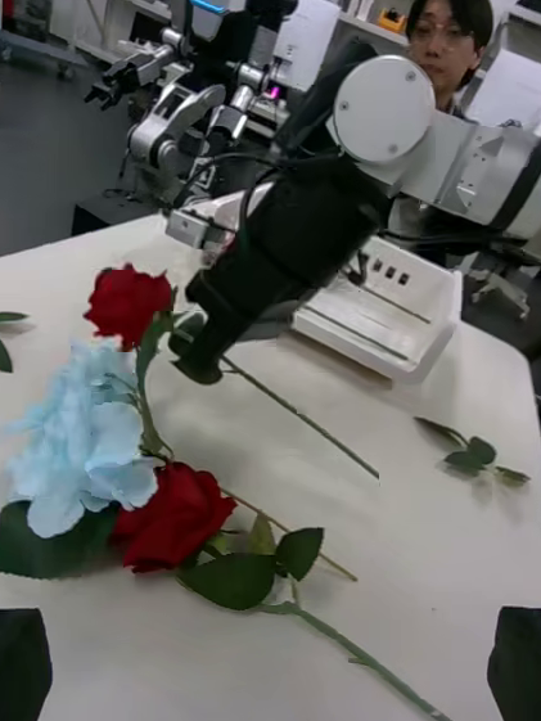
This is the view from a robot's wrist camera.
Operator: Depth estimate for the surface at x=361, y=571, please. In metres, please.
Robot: Roughly 0.414 m
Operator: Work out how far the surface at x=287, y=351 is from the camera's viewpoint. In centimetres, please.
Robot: Roughly 67.4 cm
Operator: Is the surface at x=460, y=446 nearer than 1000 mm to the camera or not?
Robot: Yes
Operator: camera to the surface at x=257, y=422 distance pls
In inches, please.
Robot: Roughly 20.8 in
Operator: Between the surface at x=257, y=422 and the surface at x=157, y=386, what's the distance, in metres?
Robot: Roughly 0.111 m
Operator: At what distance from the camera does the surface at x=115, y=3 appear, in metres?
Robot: Roughly 5.494 m
